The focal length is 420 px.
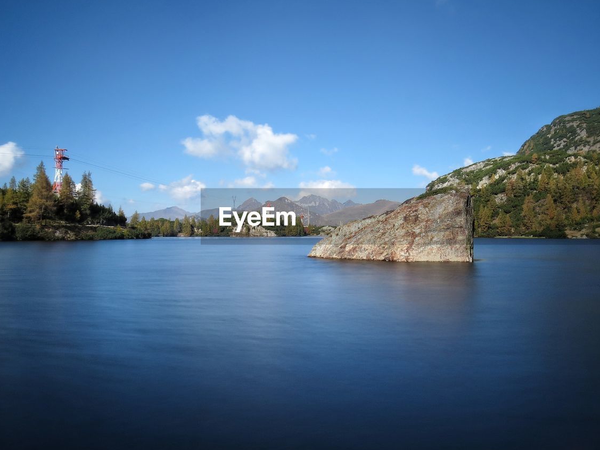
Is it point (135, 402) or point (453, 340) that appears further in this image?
point (453, 340)

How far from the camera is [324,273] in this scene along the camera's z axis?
18.0 m

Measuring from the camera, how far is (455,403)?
4186 mm

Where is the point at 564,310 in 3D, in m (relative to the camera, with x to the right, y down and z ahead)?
(5.82, 1.89, 9.36)

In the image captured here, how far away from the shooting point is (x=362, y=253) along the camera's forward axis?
24763 millimetres

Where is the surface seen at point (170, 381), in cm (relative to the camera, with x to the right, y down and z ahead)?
(-150, 180, 495)

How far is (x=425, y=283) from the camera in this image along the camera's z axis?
46.6 feet

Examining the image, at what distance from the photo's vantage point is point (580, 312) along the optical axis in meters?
9.10

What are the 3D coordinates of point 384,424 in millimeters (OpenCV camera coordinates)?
(741, 1743, 3738)

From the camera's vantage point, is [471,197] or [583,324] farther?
[471,197]

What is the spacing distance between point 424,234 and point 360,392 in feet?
64.8

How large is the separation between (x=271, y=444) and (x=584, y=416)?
285 cm

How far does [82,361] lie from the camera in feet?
18.9

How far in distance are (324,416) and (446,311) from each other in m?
6.24

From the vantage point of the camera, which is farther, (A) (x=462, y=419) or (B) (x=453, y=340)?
(B) (x=453, y=340)

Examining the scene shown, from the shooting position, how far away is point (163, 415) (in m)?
3.97

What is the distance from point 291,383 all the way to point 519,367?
2887 millimetres

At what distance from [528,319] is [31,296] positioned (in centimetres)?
1280

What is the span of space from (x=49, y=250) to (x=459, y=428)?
4890 centimetres

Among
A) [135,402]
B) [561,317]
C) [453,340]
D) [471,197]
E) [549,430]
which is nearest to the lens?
[549,430]

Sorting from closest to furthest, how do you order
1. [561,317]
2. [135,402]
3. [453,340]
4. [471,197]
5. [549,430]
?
1. [549,430]
2. [135,402]
3. [453,340]
4. [561,317]
5. [471,197]

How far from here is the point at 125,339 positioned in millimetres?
7046

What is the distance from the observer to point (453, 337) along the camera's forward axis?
6955mm
